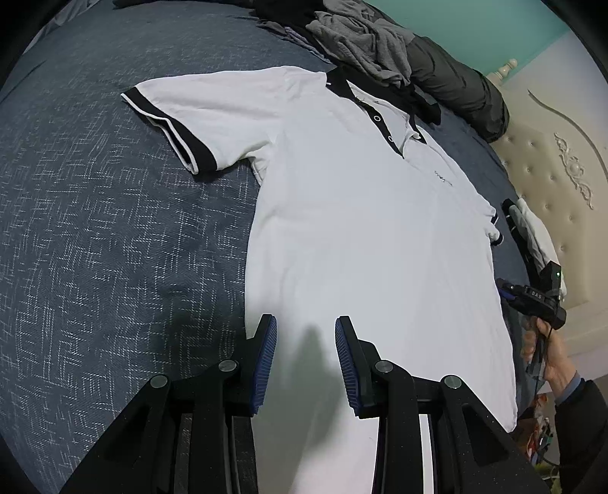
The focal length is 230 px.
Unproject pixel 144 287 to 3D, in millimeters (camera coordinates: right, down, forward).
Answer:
(-99, 19, 120)

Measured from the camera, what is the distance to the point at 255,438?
0.378 feet

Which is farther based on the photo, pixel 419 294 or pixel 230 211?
pixel 419 294

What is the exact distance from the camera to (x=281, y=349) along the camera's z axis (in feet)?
0.478

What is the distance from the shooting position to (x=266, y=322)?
103mm

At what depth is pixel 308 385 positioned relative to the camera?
14.4cm

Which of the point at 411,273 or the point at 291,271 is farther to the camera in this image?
the point at 411,273

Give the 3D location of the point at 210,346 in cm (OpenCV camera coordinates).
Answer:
(-5.7, 5.5, 12.9)

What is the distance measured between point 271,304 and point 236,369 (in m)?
0.085

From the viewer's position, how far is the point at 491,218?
1.416 feet

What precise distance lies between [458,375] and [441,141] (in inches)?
21.58

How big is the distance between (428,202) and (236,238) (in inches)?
10.57

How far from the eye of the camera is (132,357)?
102 millimetres

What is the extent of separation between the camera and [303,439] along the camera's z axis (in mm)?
126

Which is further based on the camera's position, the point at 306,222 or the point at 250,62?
the point at 250,62

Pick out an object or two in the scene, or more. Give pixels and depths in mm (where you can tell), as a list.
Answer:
- white polo shirt (365, 236): 212 mm
- cream tufted headboard (559, 167)
- dark blue bedspread (114, 247): 117 mm

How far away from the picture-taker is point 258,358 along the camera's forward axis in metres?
0.076

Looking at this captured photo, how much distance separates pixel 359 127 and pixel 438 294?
23.9 cm
